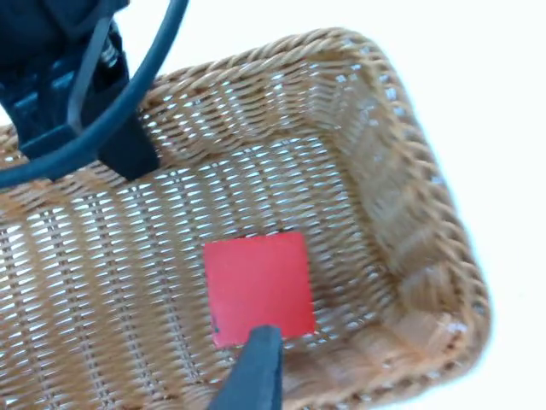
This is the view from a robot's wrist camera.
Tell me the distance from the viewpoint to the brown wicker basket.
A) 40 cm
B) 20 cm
A
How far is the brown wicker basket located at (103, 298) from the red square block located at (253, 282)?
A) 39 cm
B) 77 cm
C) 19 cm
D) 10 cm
C
